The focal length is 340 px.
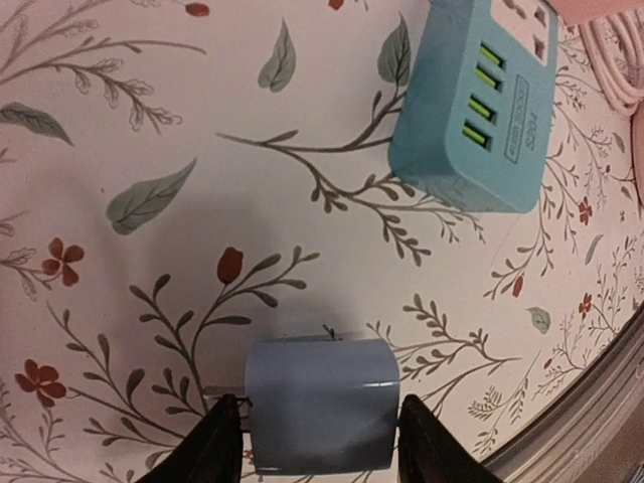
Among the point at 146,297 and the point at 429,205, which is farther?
the point at 429,205

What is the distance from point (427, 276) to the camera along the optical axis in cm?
12.7

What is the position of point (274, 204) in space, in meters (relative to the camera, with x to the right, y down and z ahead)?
(-0.014, -0.010, 0.106)

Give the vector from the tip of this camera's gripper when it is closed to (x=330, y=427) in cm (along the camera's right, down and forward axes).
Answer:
(0.3, 0.0, -0.8)

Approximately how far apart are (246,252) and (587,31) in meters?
0.256

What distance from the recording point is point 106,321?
9.2 cm

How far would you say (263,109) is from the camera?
102mm

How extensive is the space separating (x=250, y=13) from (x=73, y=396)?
14.3 centimetres

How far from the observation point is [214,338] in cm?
10.4

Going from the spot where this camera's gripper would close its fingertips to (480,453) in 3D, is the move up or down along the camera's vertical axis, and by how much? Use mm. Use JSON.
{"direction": "down", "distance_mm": 73}

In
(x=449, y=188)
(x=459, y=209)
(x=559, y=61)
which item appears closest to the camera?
(x=449, y=188)

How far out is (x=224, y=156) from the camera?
99 mm

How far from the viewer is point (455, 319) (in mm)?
135

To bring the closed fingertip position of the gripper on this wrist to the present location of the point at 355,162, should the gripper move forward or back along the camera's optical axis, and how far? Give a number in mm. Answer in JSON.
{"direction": "forward", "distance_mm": 21}

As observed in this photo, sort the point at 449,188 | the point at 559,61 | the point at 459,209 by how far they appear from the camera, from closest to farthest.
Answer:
the point at 449,188
the point at 459,209
the point at 559,61

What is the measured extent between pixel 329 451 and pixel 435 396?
73 millimetres

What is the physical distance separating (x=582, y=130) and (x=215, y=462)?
0.779 feet

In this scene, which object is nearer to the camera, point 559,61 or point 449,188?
point 449,188

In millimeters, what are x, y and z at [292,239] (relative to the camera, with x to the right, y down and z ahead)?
(-8, 1, 109)

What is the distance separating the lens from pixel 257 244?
0.346 feet

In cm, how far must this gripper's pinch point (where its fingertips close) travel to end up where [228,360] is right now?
3.5

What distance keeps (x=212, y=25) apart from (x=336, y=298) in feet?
0.329

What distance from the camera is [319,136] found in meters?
0.108

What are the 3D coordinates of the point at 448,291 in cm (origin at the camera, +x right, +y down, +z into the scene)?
(5.2, 2.2, 13.2)

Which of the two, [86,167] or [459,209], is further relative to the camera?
[459,209]

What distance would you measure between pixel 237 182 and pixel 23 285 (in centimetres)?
8.0

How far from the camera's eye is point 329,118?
10.9 centimetres
